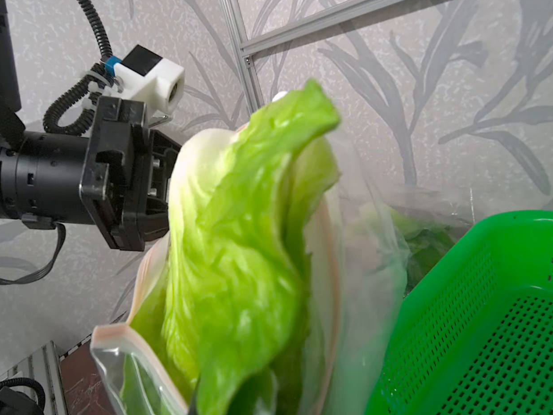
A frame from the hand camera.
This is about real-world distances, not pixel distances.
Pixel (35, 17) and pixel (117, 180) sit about 23 inches from each other.
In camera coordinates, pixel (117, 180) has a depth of 7 inches.
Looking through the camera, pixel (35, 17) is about 20 inches away.
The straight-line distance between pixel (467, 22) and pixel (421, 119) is 6 inches.
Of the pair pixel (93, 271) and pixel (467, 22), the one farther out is pixel (93, 271).
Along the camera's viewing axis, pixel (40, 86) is 20 inches out.
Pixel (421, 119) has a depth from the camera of 25 inches.
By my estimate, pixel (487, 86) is 22 inches from the camera.
